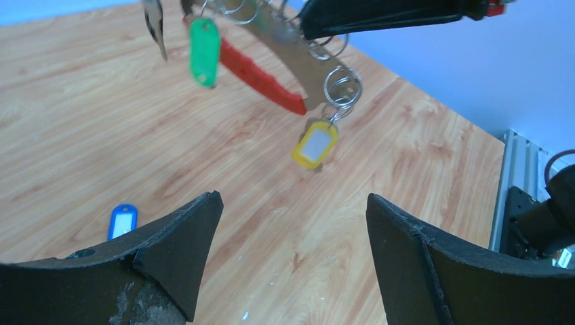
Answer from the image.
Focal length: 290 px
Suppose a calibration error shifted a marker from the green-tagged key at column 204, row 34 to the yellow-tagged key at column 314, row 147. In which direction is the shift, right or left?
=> right
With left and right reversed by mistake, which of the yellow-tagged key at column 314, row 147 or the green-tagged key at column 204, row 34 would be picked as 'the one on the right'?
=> the green-tagged key
